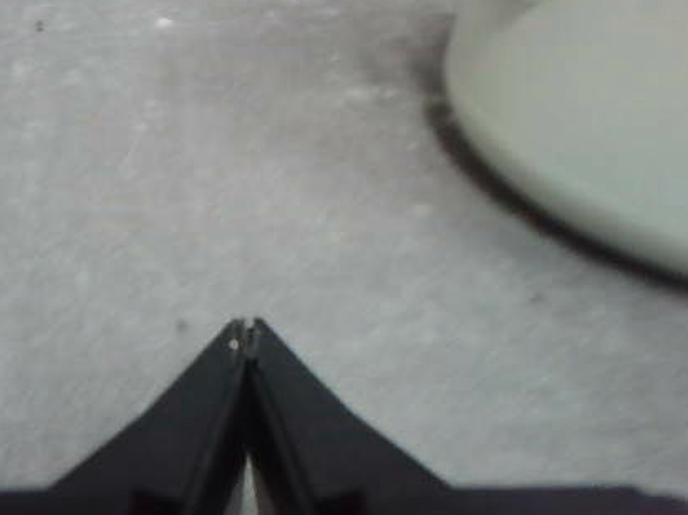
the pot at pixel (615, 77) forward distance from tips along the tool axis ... 17cm.
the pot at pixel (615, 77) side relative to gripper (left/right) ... Right.
